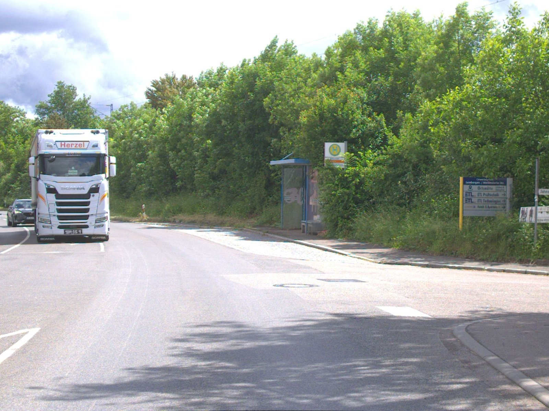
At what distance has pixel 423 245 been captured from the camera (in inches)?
1326

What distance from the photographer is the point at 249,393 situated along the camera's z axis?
29.8 feet

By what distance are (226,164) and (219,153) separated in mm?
795

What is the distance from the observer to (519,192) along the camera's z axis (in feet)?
106

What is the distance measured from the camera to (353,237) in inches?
1604

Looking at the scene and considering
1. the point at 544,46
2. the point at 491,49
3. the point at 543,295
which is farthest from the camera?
the point at 491,49

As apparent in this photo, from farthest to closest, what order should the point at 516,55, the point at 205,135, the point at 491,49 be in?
the point at 205,135
the point at 491,49
the point at 516,55

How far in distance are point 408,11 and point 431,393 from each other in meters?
40.4

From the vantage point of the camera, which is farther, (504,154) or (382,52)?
(382,52)

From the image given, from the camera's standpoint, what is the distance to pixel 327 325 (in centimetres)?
1370

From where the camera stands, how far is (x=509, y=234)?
3056 cm

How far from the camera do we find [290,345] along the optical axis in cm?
1201

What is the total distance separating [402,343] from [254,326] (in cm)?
225

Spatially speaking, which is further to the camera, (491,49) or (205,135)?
(205,135)

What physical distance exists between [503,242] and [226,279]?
433 inches

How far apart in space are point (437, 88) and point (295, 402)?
30343 millimetres

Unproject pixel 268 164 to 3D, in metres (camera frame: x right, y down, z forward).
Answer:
(-0.28, -2.02, 58.19)

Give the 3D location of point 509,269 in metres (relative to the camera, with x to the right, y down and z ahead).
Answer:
(5.57, 1.50, 27.94)

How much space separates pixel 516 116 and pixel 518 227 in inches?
171

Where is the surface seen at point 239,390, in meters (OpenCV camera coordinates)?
(-0.27, 1.43, 9.13)

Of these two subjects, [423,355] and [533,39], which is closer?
[423,355]

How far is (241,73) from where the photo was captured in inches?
2846

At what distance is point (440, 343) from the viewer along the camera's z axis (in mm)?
12049
